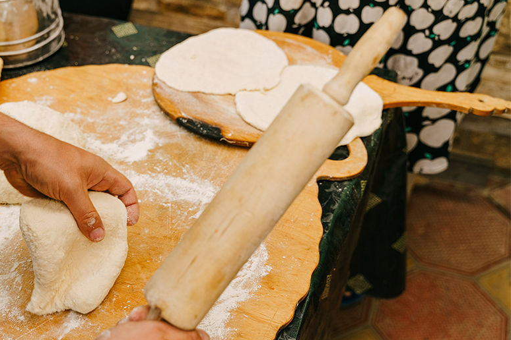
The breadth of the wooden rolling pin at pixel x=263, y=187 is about 5.7cm.
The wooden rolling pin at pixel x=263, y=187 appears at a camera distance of 50.7cm.
